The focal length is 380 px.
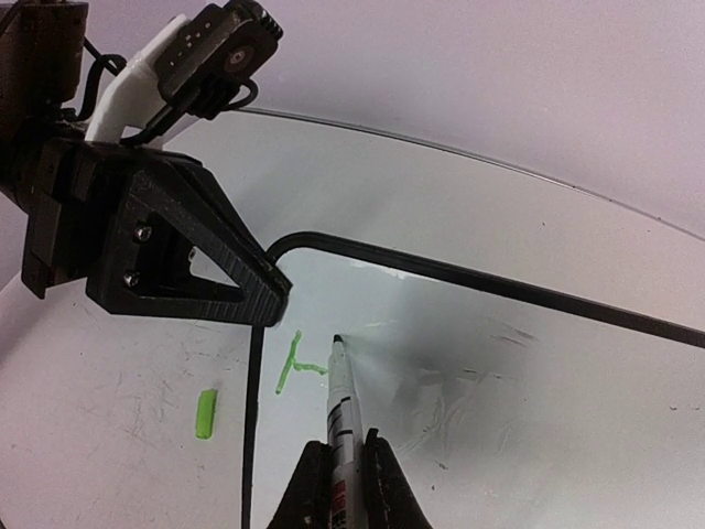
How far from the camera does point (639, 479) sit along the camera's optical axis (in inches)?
4.29

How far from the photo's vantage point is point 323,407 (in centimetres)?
15.0

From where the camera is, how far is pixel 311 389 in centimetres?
15.0

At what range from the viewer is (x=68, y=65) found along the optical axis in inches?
5.31

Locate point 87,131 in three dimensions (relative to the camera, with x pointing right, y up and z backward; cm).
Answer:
(-10.6, 5.6, -12.6)

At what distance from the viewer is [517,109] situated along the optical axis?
475 millimetres

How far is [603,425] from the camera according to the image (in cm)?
11.3

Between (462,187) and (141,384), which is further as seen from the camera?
(462,187)

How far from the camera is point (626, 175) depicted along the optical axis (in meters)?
0.436

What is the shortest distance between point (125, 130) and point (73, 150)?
0.142ft

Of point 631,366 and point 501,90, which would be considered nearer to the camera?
point 631,366

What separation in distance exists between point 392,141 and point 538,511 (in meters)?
0.526

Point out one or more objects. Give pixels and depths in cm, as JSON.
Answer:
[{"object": "whiteboard", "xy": [496, 376], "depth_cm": 12.6}, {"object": "marker", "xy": [343, 402], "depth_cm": 10.4}]

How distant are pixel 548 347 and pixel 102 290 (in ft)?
0.562

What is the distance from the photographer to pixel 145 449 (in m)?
0.273

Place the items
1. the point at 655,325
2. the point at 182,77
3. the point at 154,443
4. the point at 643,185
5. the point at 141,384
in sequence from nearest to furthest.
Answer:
the point at 655,325 → the point at 182,77 → the point at 154,443 → the point at 141,384 → the point at 643,185

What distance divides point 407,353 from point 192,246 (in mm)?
110

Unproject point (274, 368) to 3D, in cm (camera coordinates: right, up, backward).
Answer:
(-2.9, -4.3, -15.3)
